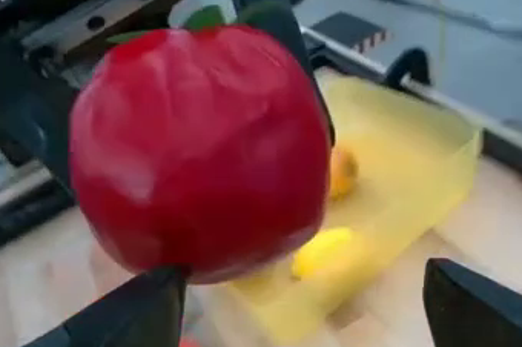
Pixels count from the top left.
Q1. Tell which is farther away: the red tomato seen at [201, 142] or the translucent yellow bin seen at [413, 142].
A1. translucent yellow bin

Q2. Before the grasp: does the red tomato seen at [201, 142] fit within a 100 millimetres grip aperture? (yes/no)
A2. yes

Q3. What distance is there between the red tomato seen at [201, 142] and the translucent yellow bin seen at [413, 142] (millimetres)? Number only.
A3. 456

